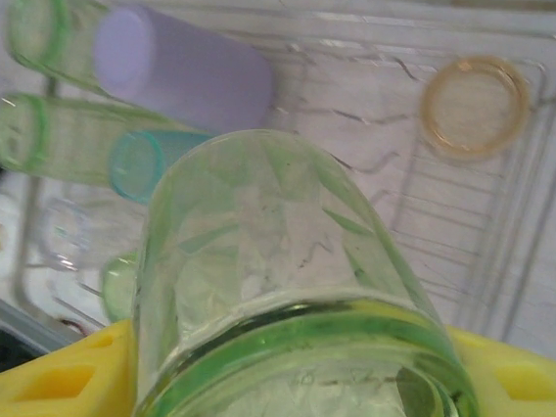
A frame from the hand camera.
Find the difference in distance from the camera, the surface at (78, 234) versus the held green tumbler at pixel (287, 300). (in inches)
10.9 in
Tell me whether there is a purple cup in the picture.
Yes, there is a purple cup.
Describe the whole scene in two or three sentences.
A gripper with yellow fingers holds a clear green-tinted cup close to the camera. Behind it is a wire rack with a purple cup, a teal cup and several green-tinted cups lying toward the left. A round item with an amber rim sits on the right side.
How much greater is the camera distance to the surface at (265, 46) than to the surface at (125, 30) in inches?
5.3 in
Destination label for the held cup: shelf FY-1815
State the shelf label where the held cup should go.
The held cup should go to shelf FY-1815.
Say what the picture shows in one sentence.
The picture shows a yellow-fingered gripper holding a transparent green cup over a wire rack with other colored cups.
